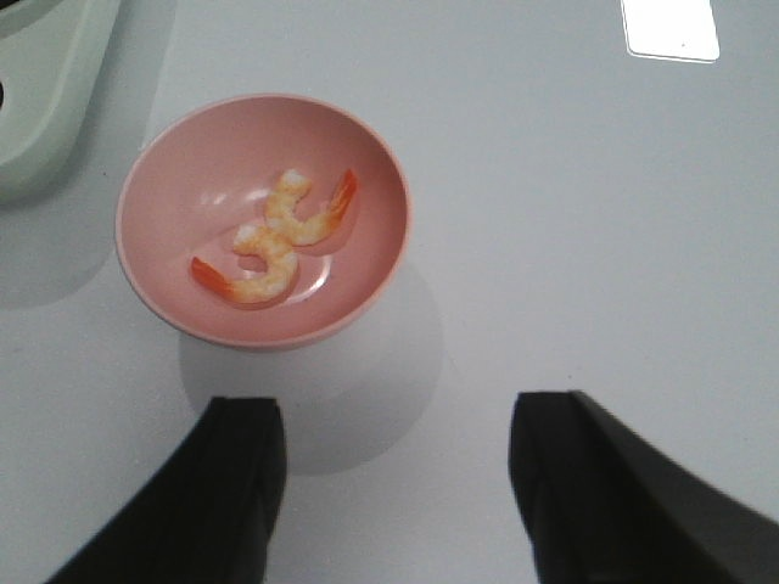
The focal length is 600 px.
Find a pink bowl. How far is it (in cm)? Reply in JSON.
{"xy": [201, 179], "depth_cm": 31.2}
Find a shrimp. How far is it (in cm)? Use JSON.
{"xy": [293, 185], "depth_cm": 32.8}
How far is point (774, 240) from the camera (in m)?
0.356
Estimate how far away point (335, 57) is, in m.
0.395
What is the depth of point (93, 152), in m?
0.354
